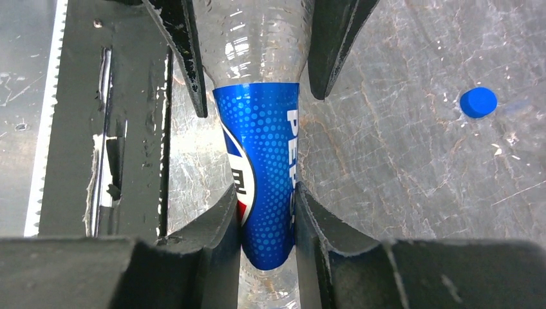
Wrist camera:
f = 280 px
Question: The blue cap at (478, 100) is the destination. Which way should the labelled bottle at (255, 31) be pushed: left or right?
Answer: right

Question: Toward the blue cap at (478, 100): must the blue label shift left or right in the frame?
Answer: right

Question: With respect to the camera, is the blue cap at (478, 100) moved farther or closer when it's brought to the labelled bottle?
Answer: closer

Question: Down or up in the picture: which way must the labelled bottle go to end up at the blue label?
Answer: down

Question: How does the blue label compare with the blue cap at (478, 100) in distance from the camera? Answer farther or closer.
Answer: closer

